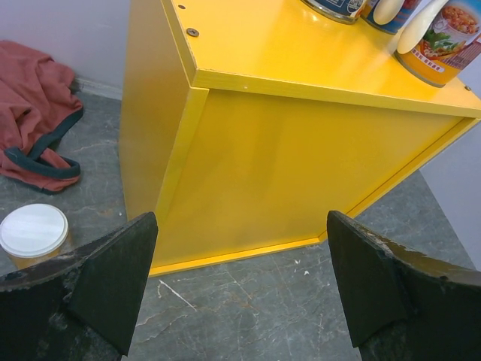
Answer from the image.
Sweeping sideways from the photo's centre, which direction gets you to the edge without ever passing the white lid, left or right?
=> right
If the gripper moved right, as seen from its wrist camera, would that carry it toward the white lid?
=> no
